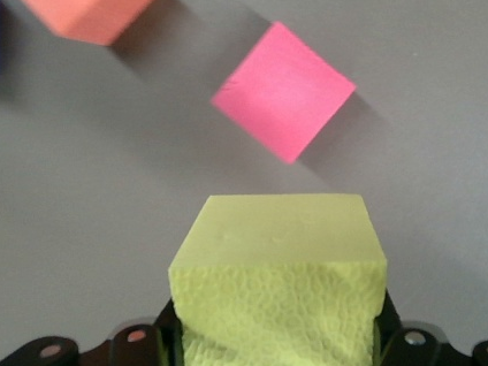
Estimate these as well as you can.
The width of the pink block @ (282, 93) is 6 centimetres.
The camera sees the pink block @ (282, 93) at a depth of 26 centimetres.
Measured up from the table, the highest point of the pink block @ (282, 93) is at 6 centimetres.
